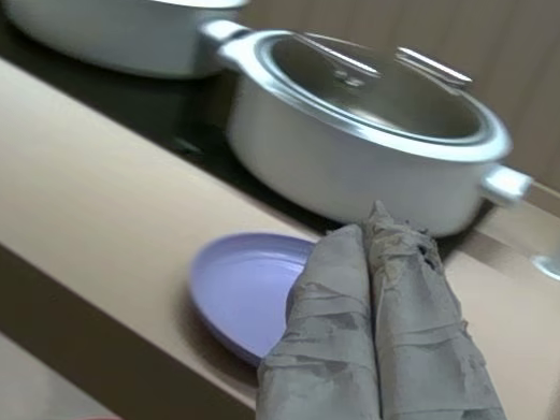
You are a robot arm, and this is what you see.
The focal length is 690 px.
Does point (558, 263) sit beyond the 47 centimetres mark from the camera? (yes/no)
yes
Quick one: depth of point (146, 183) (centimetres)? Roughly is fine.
approx. 73 centimetres
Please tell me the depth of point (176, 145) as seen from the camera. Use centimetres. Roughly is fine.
approx. 82 centimetres
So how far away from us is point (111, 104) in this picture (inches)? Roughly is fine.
approx. 34 inches
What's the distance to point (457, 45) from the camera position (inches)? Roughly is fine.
approx. 41 inches
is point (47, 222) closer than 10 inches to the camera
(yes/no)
no
